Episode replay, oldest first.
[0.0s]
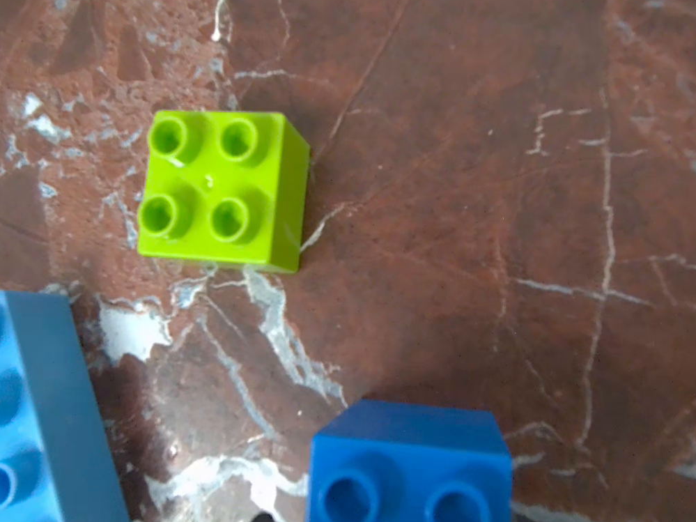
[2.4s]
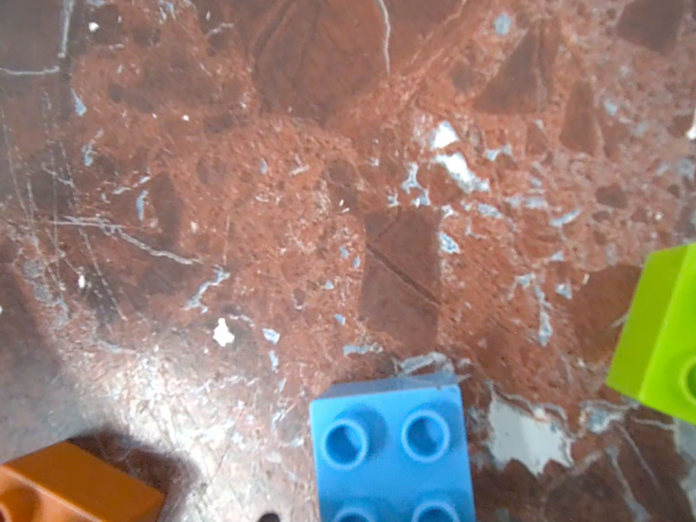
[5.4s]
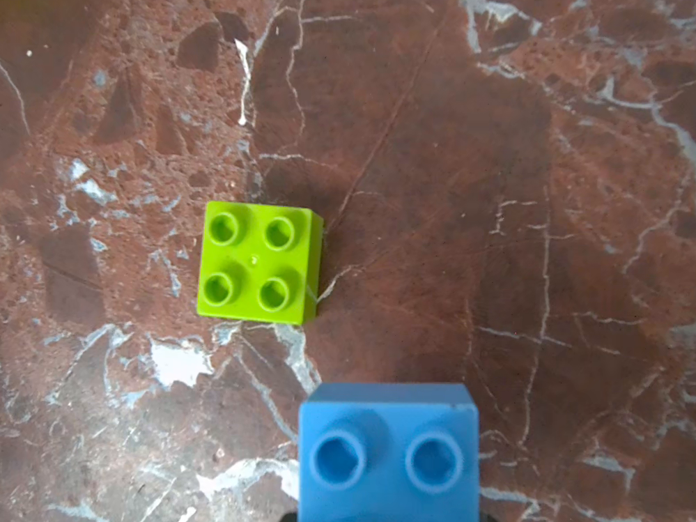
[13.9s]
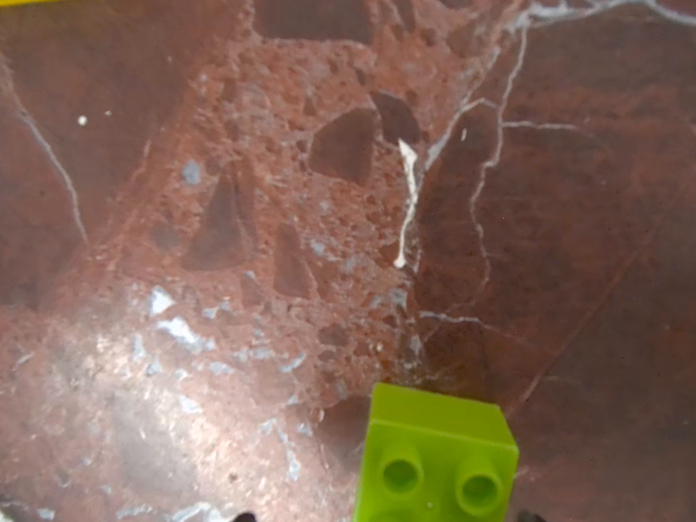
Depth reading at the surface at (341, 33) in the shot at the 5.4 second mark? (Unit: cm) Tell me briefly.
Estimated at 16 cm.
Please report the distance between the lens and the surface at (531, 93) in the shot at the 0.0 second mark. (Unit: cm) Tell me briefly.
The surface at (531, 93) in the shot at the 0.0 second mark sits about 11 cm away.
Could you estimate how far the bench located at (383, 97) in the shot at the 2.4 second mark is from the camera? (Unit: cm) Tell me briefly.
It's roughly 12 cm from the lens.
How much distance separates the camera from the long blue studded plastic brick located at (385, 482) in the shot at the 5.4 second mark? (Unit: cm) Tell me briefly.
It's 8 cm away.
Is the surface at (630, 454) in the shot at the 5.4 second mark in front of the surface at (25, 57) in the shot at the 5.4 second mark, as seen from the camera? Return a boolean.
true
